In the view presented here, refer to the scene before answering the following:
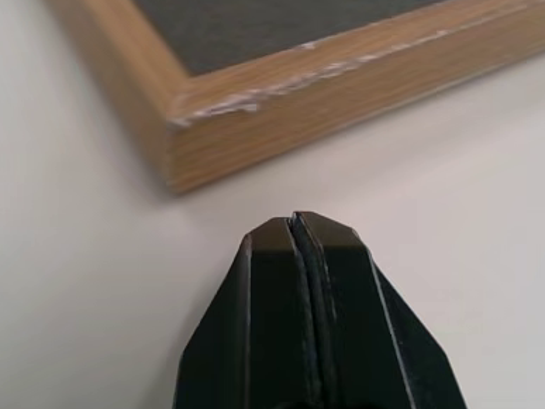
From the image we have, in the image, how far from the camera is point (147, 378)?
92 mm

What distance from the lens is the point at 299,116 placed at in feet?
0.369

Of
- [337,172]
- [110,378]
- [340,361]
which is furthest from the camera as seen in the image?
[337,172]

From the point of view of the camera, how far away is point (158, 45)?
0.106 metres

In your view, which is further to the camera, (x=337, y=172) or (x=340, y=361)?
(x=337, y=172)

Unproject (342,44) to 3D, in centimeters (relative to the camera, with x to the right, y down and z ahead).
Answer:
(1.4, -3.2, 11.3)

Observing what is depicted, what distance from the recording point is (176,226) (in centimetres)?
11.1

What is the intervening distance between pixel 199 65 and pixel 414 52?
0.047 m

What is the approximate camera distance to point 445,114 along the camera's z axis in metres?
0.145

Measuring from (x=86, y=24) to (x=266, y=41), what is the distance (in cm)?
3.8

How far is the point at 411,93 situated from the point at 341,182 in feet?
0.094

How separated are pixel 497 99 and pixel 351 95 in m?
0.056

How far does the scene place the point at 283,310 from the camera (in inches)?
2.56

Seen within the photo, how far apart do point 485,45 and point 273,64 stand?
0.197 feet

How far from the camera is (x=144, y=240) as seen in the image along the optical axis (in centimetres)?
10.8

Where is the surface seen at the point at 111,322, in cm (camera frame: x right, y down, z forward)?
(-2.8, 2.1, 9.7)

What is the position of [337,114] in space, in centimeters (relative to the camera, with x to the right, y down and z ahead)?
(1.4, -1.9, 12.1)

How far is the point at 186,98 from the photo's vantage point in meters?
0.098

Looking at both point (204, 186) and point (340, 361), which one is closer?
point (340, 361)

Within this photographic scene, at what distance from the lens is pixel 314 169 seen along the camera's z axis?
0.126 m

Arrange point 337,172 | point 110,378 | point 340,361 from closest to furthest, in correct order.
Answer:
1. point 340,361
2. point 110,378
3. point 337,172

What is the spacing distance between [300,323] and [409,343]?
13 millimetres
